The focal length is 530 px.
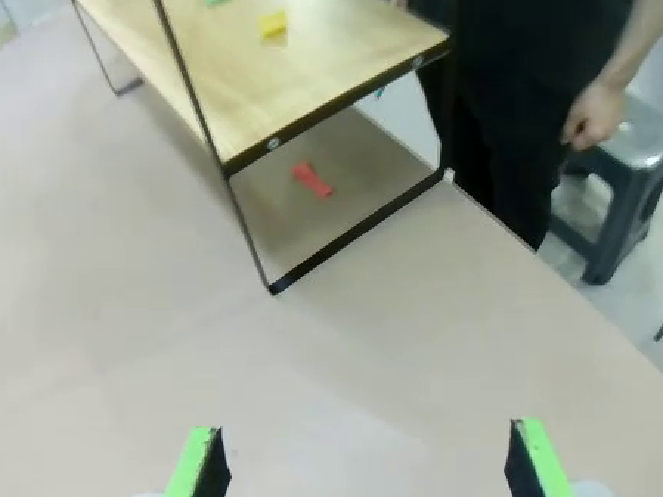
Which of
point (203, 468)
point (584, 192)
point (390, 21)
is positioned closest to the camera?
point (203, 468)

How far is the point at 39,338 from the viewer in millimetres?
469

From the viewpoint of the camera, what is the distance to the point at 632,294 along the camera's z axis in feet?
4.35

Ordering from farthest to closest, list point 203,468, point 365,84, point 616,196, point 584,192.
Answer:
point 584,192 > point 616,196 > point 365,84 > point 203,468

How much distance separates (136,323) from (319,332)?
0.17 m

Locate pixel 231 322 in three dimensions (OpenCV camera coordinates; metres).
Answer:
(-0.088, 0.064, 0.456)

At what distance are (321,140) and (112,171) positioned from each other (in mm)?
245

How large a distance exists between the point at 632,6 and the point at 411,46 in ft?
1.18

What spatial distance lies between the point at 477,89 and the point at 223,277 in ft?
1.53

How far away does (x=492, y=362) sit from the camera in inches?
16.13

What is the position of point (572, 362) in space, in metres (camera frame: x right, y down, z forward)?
(0.199, 0.092, 0.401)

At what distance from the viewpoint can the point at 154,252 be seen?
1.670ft

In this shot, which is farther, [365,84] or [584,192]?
[584,192]

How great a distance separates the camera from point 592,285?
1.35m

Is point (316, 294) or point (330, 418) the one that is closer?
point (330, 418)

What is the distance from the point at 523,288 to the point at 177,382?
31.0cm

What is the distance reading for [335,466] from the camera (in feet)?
1.24

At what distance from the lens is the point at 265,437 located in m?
0.40

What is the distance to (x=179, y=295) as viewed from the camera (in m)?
0.48

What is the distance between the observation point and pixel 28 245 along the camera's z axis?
1.762ft

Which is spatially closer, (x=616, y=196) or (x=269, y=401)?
(x=269, y=401)

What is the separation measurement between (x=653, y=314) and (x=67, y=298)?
1.41 metres

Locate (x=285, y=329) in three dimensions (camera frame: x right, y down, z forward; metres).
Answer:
(-0.039, 0.069, 0.447)
